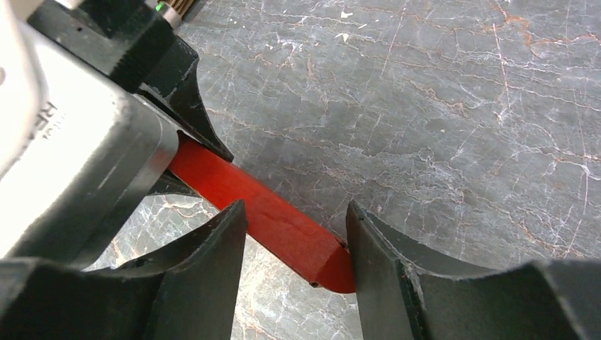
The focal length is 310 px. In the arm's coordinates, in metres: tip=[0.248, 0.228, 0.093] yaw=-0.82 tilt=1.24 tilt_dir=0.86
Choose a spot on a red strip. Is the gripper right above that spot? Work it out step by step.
Red strip: pixel (307, 248)
Going straight down, the gripper lands at: (295, 205)
Error right in the image: about 0.006 m
Error up in the image: about -0.020 m
Image right, in the arm's axes = (cos(yaw), sin(yaw)) = (cos(-0.82), sin(-0.82)) = (0.682, -0.731)
Image up, in the arm's axes = (-sin(yaw), cos(yaw)) = (0.731, 0.682)
Move = error right * image right + error up * image up = 0.006 * (0.682, -0.731) + (-0.020) * (0.731, 0.682) = (-0.011, -0.018) m
Goal = tip + move = (0.248, 0.228) + (-0.011, -0.018) = (0.237, 0.210) m
Length of the move = sqrt((-0.011)^2 + (-0.018)^2) = 0.021 m
Lined up (within 0.02 m)? 0.021 >= 0.02, so no
